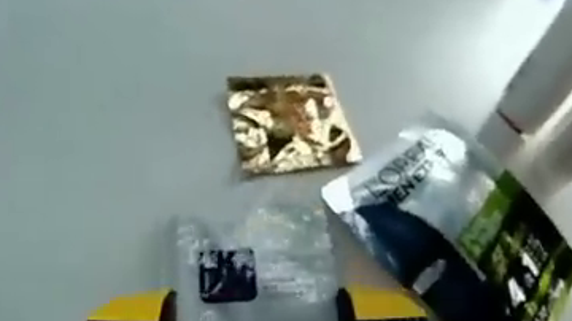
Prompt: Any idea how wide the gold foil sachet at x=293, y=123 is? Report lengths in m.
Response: About 0.065 m across.

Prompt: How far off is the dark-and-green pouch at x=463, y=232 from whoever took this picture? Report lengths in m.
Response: It's 0.141 m away.

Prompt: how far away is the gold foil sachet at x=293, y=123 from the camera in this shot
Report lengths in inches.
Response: Roughly 7.1 in from the viewpoint.

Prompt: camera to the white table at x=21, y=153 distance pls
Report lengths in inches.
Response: Estimated at 6.4 in.

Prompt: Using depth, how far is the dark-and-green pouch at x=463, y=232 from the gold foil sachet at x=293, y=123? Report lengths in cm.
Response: Approximately 10.9 cm.

